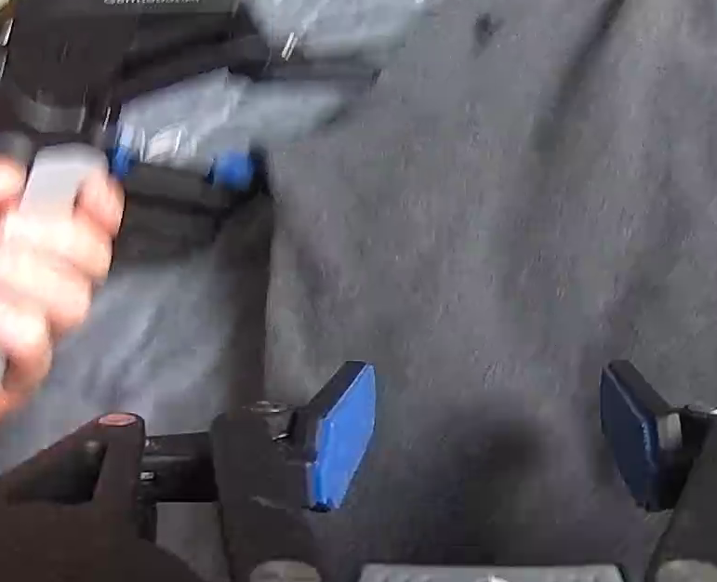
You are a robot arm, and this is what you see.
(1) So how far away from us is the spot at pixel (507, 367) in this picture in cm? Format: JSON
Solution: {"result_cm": 19.8}
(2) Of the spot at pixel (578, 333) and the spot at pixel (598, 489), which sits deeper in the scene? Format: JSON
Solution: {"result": "spot at pixel (578, 333)"}
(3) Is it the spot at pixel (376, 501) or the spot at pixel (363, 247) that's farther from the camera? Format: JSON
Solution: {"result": "spot at pixel (363, 247)"}
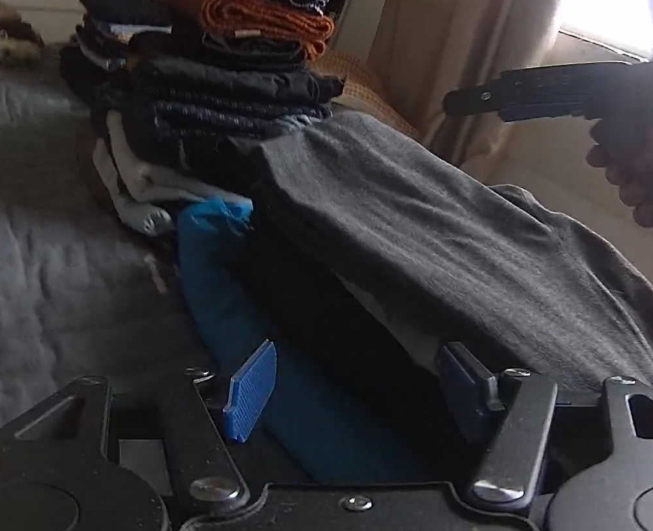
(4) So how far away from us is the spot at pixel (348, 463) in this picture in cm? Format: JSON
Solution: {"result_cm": 32.2}
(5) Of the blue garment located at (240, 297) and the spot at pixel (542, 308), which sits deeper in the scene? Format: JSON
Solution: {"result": "blue garment located at (240, 297)"}
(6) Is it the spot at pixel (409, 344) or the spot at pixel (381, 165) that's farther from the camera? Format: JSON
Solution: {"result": "spot at pixel (381, 165)"}
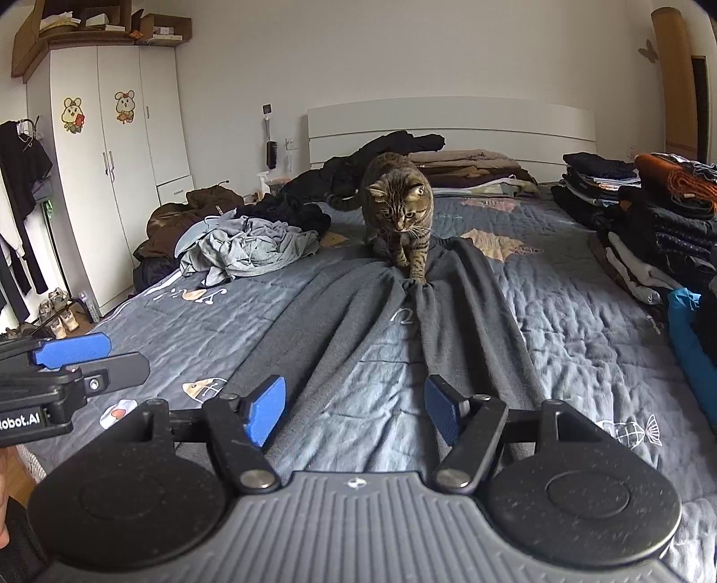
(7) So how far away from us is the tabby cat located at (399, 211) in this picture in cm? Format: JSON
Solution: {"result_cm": 60.7}
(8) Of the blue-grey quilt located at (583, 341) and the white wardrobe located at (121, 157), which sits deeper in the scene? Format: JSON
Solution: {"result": "white wardrobe"}
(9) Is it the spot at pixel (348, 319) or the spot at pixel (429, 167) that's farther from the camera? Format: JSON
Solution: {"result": "spot at pixel (429, 167)"}
